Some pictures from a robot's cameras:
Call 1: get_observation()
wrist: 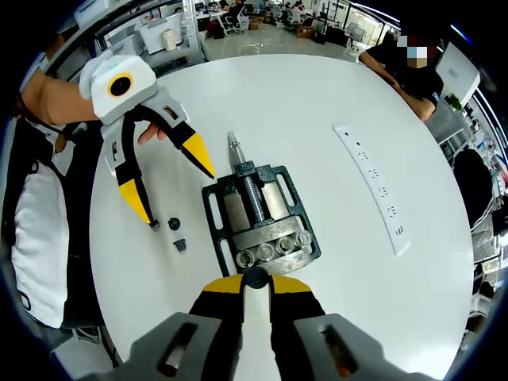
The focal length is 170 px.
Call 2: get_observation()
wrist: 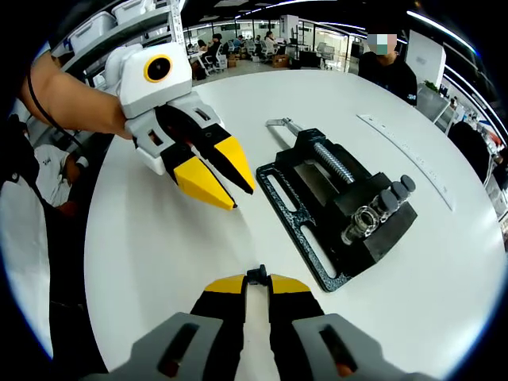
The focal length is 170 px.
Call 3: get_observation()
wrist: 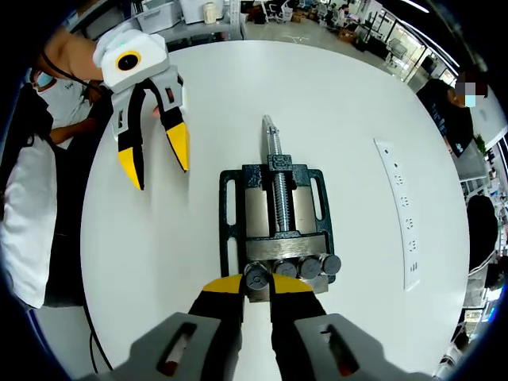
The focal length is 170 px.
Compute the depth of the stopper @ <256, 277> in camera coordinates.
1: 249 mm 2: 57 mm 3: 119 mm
3
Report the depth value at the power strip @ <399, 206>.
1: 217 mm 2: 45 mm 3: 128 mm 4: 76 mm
1
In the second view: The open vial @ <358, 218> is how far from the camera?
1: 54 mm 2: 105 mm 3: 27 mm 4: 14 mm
2
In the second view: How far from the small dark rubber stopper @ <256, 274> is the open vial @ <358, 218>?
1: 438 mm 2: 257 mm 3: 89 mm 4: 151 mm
3
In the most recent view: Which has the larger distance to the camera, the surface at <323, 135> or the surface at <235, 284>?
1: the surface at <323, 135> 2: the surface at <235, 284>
1
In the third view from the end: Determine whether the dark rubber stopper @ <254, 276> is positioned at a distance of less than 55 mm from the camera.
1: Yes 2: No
2
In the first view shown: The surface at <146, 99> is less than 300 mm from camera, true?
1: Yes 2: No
1
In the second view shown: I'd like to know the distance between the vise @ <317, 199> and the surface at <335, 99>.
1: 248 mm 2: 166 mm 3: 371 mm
3
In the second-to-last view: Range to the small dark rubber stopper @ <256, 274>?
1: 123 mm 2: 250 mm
1
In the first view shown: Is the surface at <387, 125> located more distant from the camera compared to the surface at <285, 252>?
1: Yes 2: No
1
